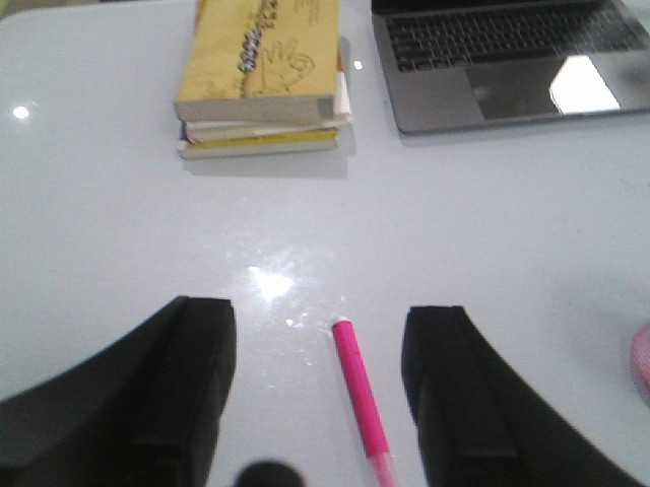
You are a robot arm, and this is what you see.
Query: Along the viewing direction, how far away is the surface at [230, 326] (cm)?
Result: 10.8 cm
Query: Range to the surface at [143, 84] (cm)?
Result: 55.5 cm
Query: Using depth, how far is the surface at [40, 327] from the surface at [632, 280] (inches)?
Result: 18.3 in
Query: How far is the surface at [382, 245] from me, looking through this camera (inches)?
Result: 16.6 in
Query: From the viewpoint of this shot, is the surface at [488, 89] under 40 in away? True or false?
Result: true
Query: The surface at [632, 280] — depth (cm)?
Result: 39.5 cm
